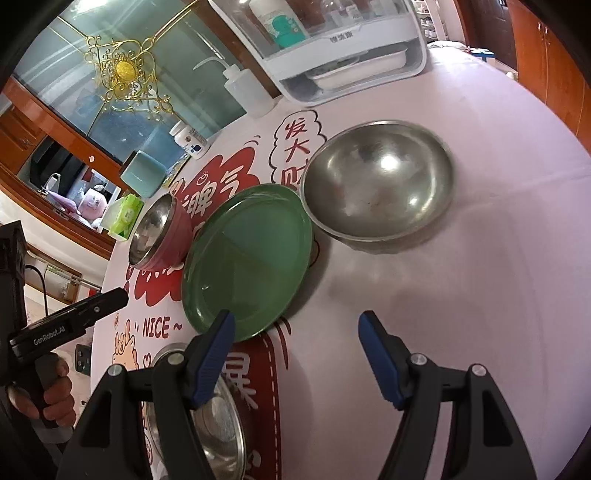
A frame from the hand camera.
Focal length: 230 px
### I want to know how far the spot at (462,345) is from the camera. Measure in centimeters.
Around 11.3 cm

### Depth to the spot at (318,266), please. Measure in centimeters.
Around 19.5 cm

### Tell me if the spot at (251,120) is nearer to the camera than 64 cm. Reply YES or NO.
YES

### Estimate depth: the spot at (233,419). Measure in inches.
Around 4.6 in

